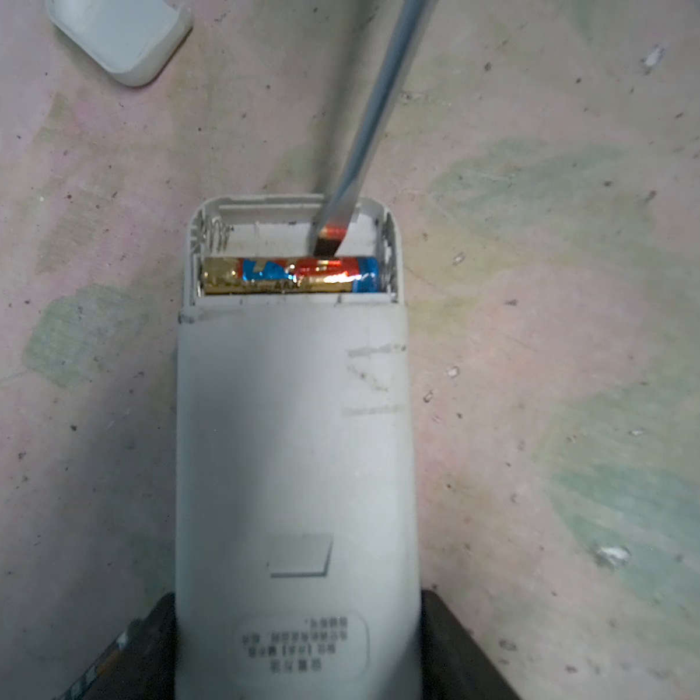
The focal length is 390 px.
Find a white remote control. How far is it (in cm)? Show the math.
Position in the image: (291, 436)
Edges: (176, 447), (413, 447)
Size in pixels = 413 - 176 = 237 px
Physical size ≈ 5.3 cm
Distance = focal length · physical size / size in pixels = 390 · 5.3 / 237 = 8.7 cm
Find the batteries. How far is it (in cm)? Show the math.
Position in the image: (291, 275)
Edges: (199, 275), (381, 275)
Size in pixels = 381 - 199 = 182 px
Physical size ≈ 4.4 cm
Distance = focal length · physical size / size in pixels = 390 · 4.4 / 182 = 9.4 cm
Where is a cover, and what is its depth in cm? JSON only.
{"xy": [121, 37], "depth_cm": 13.5}
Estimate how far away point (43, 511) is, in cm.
13.2
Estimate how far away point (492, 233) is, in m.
0.101
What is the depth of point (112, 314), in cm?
13.1
